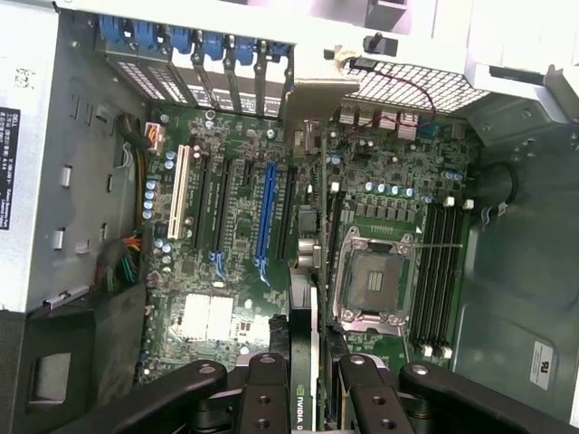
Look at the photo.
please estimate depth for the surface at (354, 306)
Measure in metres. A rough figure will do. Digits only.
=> 0.35
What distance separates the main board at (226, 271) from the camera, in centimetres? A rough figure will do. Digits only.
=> 34
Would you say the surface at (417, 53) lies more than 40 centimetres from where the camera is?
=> no
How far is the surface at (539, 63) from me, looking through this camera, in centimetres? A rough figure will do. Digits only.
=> 38
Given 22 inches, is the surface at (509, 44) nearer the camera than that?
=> yes
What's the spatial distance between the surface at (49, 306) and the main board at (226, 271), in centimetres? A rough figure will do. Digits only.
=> 16
